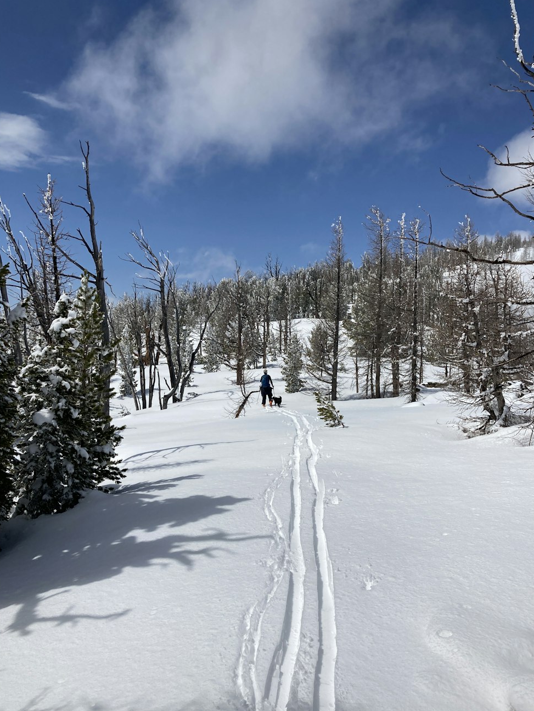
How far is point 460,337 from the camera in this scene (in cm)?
1330

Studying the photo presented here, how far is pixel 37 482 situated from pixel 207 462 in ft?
10.0

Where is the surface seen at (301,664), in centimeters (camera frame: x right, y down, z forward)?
(22, 193, 240)

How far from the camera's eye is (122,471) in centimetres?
738

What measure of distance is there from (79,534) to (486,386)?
36.6 ft

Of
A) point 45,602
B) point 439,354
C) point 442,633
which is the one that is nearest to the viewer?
point 442,633

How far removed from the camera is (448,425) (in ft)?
38.0

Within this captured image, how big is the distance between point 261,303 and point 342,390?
57.2 feet

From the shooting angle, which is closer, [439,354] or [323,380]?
[439,354]

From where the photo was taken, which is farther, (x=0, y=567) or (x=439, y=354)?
(x=439, y=354)

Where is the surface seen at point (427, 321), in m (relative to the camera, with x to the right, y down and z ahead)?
(9.68, -2.05, 23.05)

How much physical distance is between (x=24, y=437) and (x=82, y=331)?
1.93 meters

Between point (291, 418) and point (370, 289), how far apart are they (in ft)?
51.7

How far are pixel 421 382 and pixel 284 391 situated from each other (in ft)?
46.2

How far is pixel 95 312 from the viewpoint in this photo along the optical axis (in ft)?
22.2

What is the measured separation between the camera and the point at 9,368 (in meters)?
5.50

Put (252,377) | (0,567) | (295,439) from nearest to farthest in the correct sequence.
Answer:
1. (0,567)
2. (295,439)
3. (252,377)

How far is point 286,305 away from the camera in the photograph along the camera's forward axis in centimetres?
5916

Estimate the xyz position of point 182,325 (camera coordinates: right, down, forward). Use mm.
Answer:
(-12426, -4379, 56355)

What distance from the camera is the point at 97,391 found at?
668 centimetres

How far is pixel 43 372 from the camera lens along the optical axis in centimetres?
586

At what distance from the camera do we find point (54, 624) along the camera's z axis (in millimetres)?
2977
